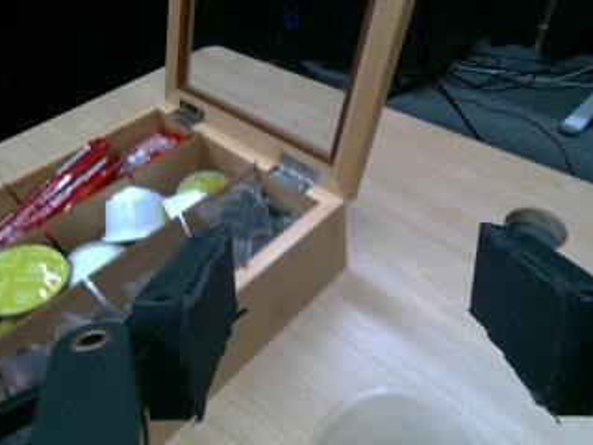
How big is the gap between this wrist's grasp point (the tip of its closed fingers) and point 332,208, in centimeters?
15.6

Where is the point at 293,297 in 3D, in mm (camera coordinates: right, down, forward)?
(-1, 53, 283)

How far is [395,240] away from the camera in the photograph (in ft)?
1.11

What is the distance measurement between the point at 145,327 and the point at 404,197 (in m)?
0.33

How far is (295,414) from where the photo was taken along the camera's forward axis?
252 mm

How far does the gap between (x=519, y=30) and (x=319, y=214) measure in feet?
6.91

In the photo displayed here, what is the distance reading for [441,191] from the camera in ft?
1.22

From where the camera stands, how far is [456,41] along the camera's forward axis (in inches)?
67.45

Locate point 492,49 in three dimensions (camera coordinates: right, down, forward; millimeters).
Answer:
(952, -844, 1896)

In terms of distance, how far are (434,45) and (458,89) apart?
23.4 cm

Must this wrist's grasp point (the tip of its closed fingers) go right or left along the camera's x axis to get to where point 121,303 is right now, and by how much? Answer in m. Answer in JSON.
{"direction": "left", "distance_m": 0.128}

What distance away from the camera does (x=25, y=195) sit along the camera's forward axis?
0.33 metres

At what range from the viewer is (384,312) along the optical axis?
0.29 metres

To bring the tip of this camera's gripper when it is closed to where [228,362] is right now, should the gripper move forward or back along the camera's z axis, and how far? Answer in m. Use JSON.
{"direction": "forward", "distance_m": 0.149}

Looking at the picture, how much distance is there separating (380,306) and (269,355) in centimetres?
8.8

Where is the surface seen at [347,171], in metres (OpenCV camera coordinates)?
(0.035, -0.034, 0.268)

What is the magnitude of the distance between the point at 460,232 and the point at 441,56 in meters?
1.56

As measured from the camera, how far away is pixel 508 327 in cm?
8.2

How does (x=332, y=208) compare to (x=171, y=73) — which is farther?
(x=171, y=73)

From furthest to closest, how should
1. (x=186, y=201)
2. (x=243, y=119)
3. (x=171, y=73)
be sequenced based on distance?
(x=171, y=73) → (x=243, y=119) → (x=186, y=201)

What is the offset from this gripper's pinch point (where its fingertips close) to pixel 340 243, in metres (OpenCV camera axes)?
(0.017, 0.009, 0.186)

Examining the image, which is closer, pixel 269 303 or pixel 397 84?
pixel 269 303

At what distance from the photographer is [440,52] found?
1.62 metres

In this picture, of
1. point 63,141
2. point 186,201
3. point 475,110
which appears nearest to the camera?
point 186,201

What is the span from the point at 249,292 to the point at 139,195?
0.390 feet

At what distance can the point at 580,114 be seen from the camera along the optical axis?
1.42 m

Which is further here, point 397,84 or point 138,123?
point 397,84
